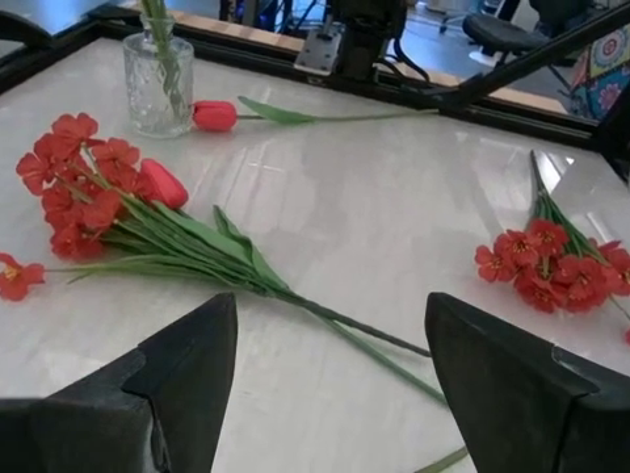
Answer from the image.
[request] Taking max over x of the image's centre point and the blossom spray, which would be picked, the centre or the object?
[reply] the centre
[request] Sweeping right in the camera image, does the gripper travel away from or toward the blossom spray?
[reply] away from
